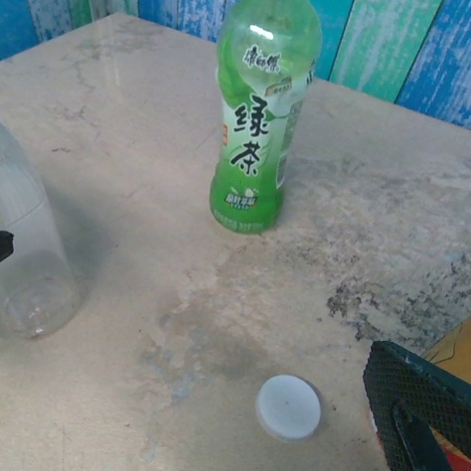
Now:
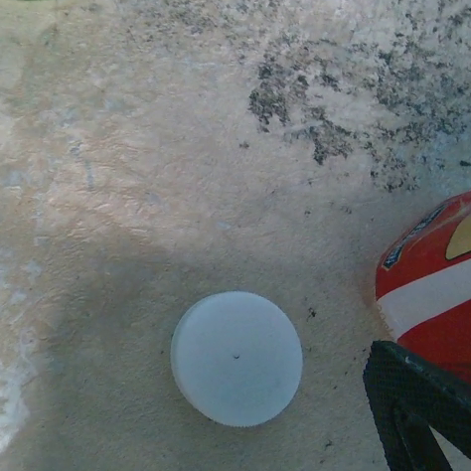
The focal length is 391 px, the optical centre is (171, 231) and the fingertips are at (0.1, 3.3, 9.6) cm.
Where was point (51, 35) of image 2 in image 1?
[242, 249]
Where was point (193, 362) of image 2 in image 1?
[266, 397]
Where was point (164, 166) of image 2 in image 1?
[277, 316]
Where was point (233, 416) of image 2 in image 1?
[278, 426]
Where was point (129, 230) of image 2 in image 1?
[253, 337]
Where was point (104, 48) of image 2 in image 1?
[264, 260]
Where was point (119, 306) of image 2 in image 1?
[239, 367]
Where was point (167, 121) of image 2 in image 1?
[284, 298]
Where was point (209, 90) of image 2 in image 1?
[308, 291]
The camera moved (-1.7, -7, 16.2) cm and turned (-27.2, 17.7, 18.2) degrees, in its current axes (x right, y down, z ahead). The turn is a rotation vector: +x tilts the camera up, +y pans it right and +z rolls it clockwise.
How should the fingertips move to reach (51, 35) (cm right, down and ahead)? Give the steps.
Match in image 1: (242, 249)
Lens distortion: small
Without the rotation = (242, 249) rotated by (27.2, -17.7, -18.2) degrees = (91, 49)
Disparity in x = 91 - 51 = 40 px
Pixels from centre = 91 - 171 = -80 px
Depth = (focal length * move right - pixels from centre * move ahead) / disparity = (391 * (-1.7) - (-80) * 16.2) / 40 = (-664.7 - (-1296)) / 40 = 631.3 / 40 = 15.8 cm
Right of the camera = (x - centre x) * depth / focal length = (51 - 171) * 15.8 / 391 = -4.8 cm
Down from the camera = (y - centre y) * depth / focal length = (35 - 231) * 15.8 / 391 = -7.9 cm
From the fingertips = (right, down, depth) - fingertips = (-4.8, -7.9, 15.8) - (0.1, 3.3, 9.6) = (-4.9, -11.2, 6.2) cm
If I closed now, would that point be between the fingertips? no
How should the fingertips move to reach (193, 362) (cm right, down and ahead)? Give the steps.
Match in image 1: (266, 397)
Lens distortion: small
Without the rotation = (266, 397) rotated by (27.2, -17.7, -18.2) degrees = (155, 186)
Disparity in y = 186 - 362 = -176 px
Pixels from centre = 186 - 231 = -45 px
Depth = (focal length * move down - pixels from centre * move ahead) / disparity = (391 * (-7) - (-45) * 16.2) / (-176) = (-2737 - (-729)) / (-176) = -2008 / (-176) = 11.4 cm
Right of the camera = (x - centre x) * depth / focal length = (193 - 171) * 11.4 / 391 = 0.6 cm
Down from the camera = (y - centre y) * depth / focal length = (362 - 231) * 11.4 / 391 = 3.8 cm
From the fingertips = (right, down, depth) - fingertips = (0.6, 3.8, 11.4) - (0.1, 3.3, 9.6) = (0.5, 0.5, 1.8) cm
If I closed now, would that point be between the fingertips? maybe
